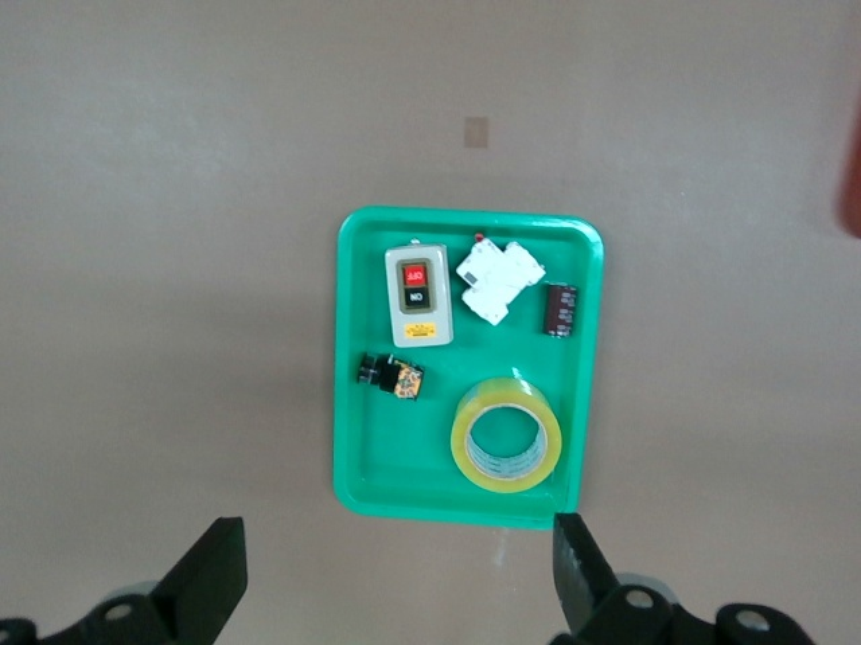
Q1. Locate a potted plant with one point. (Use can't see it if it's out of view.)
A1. can't see it

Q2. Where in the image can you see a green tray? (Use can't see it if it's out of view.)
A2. [358, 403]

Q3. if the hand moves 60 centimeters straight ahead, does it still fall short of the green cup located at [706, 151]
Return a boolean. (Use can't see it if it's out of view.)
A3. can't see it

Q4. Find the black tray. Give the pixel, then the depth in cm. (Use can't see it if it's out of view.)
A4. can't see it

